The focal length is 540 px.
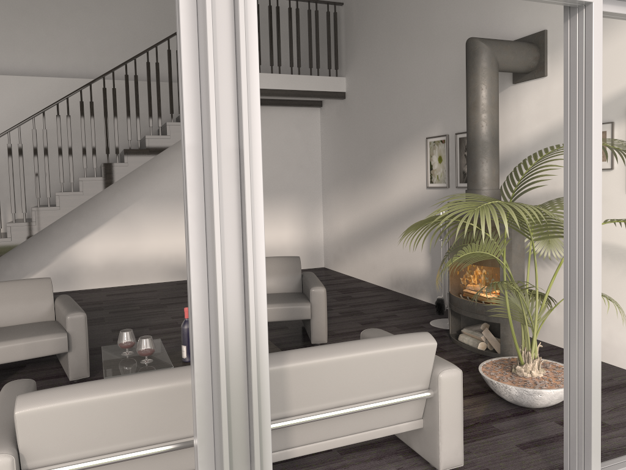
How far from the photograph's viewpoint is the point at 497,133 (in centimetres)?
450

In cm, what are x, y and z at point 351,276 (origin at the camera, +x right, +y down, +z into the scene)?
(58, 95, 826)

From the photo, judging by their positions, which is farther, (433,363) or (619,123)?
(619,123)

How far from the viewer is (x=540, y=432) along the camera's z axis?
307cm

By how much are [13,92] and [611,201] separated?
727cm

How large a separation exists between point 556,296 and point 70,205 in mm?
5602

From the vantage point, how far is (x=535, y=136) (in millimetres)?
4727

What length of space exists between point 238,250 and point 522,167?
3.86 m

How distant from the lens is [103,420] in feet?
6.76

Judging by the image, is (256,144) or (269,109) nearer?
(256,144)

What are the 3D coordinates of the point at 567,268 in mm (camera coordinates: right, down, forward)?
(1136, 243, 2422)

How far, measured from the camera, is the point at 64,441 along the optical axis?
2029 millimetres

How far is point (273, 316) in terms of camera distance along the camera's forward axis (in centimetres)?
465

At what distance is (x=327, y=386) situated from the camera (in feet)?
7.96

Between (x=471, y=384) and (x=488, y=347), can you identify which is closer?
(x=471, y=384)

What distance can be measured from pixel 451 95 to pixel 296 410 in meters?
4.29

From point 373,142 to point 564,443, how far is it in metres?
5.35

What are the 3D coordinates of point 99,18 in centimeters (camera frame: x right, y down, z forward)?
(-339, -311, 863)

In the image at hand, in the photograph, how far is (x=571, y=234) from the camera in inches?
94.0

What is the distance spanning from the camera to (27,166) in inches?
293

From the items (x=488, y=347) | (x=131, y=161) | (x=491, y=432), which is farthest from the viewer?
(x=131, y=161)

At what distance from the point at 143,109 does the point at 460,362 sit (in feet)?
19.3

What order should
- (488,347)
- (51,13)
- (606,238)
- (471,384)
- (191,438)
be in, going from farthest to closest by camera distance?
(51,13)
(488,347)
(606,238)
(471,384)
(191,438)
